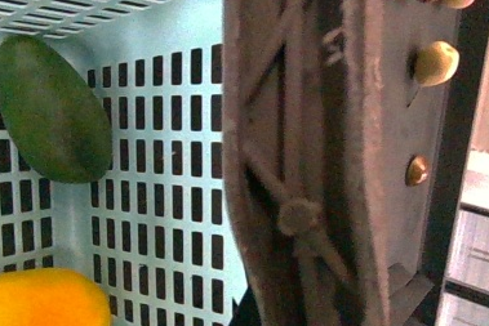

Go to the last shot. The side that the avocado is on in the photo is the left.
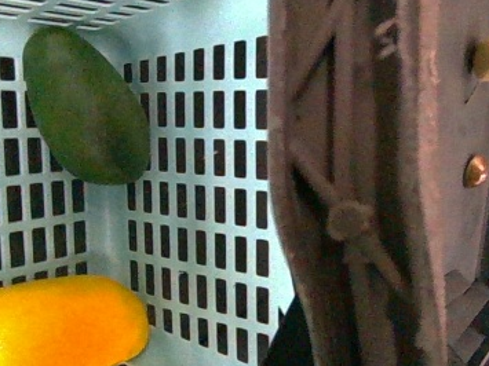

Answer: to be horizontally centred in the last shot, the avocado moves right.
